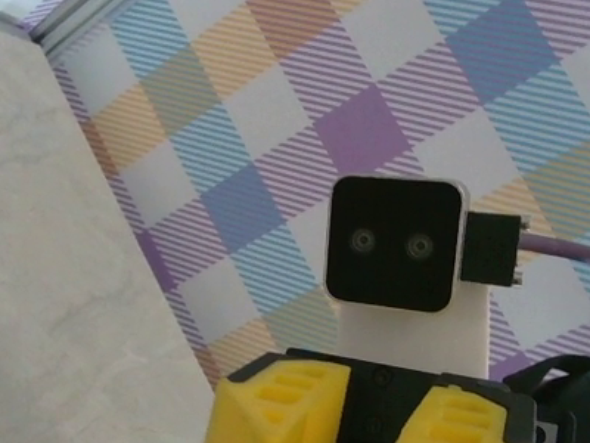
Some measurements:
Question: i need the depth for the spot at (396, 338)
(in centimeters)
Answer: Roughly 18.9cm from the viewpoint.

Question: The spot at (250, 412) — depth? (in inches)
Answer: Roughly 4.7in from the viewpoint.

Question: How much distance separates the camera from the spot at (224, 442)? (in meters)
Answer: The camera is 0.119m from the spot at (224, 442).

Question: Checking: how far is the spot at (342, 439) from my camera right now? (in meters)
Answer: Looks like 0.174m.

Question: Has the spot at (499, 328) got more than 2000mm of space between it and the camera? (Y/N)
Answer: N.

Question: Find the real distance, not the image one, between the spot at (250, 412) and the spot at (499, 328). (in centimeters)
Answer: Around 60.2cm.

